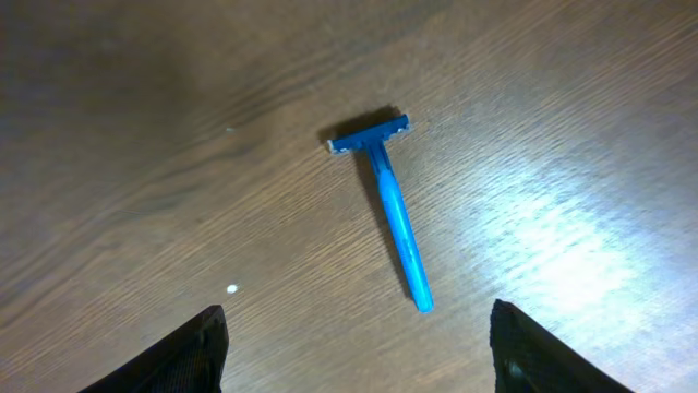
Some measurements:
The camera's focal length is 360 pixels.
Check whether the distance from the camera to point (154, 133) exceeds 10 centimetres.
Yes
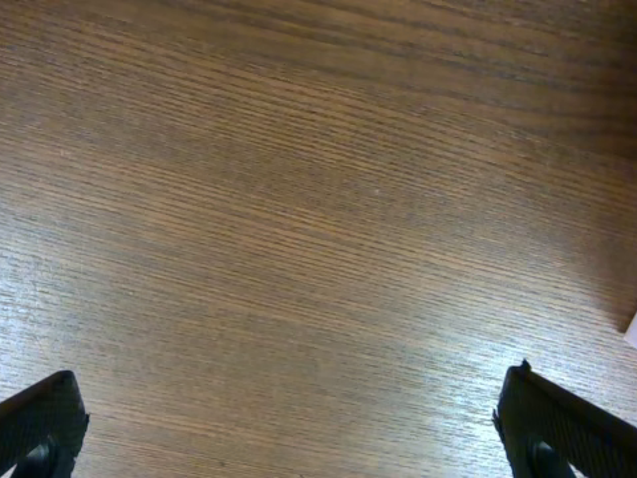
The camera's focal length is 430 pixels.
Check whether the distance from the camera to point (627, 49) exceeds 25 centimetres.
No
